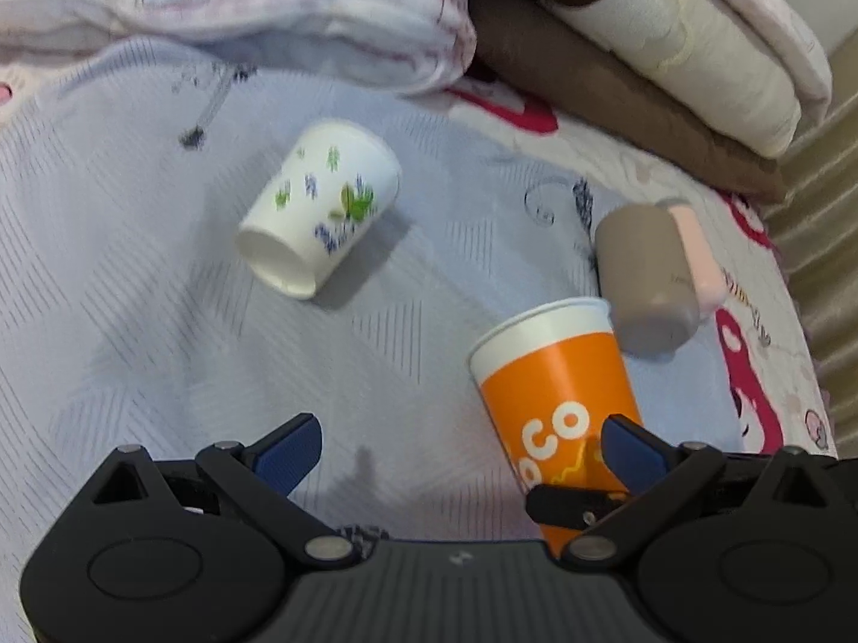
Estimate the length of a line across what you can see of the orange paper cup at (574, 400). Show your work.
Real span ≈ 6.7 cm
Opposite edges: (493, 424), (630, 385)
Span in the image = √((630 − 493)² + (424 − 385)²) = 142 px
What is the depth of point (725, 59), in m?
0.436
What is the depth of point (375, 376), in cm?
23.6
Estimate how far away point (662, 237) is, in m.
0.314
